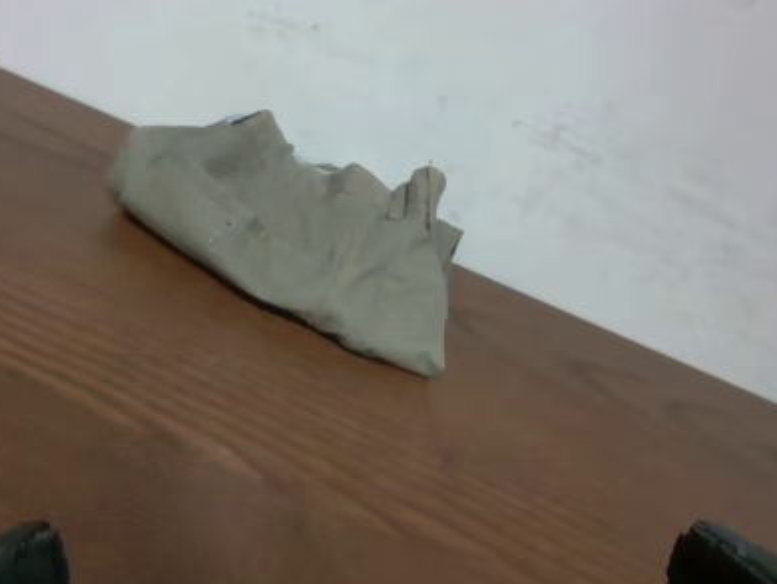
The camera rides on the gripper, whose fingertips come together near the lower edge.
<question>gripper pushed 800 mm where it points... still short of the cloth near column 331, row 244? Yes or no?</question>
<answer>No.</answer>
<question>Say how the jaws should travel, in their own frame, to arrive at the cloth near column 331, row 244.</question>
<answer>Left by 30 mm; down by 77 mm; forward by 371 mm.</answer>
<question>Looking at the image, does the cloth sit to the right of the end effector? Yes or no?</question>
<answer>No.</answer>
